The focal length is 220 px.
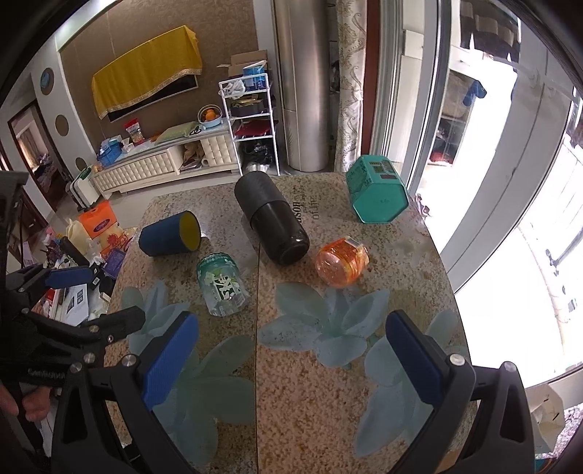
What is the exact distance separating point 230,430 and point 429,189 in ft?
5.764

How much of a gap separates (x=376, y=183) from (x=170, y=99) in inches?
80.18

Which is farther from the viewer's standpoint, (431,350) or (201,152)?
(201,152)

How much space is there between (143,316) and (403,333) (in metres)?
0.166

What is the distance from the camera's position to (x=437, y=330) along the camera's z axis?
0.903 ft

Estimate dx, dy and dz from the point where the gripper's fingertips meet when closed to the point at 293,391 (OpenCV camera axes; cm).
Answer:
(-0.1, 15.2, 12.1)

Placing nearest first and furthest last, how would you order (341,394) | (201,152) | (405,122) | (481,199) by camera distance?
1. (341,394)
2. (481,199)
3. (405,122)
4. (201,152)

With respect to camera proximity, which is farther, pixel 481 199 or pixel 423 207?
pixel 423 207

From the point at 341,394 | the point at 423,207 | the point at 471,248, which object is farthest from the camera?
the point at 423,207

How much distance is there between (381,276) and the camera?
342 millimetres

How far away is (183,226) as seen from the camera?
35.8 cm

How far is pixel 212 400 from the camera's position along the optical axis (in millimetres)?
242

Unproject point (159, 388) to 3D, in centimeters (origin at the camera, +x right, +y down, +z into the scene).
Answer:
(-5.3, 5.5, 6.3)

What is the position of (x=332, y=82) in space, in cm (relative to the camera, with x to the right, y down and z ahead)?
(29.2, -122.5, 131.6)

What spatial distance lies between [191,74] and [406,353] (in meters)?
2.079

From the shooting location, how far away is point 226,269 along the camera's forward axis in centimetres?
30.0

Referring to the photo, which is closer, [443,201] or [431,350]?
[431,350]

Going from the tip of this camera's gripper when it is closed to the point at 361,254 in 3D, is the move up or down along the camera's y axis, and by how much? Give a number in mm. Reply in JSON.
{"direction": "up", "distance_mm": 26}

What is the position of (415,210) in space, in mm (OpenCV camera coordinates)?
(259, -79, 423)

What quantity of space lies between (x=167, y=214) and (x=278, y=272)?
32.5 centimetres

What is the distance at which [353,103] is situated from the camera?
116.8 cm

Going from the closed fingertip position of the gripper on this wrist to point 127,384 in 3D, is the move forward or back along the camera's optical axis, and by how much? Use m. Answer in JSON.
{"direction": "back", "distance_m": 0.079}

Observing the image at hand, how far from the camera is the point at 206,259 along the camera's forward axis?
0.306m

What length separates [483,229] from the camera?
503mm

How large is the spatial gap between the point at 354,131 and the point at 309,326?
1.422 m

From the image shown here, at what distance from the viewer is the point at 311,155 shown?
1.610m

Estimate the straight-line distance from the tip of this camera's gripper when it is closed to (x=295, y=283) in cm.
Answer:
21.9
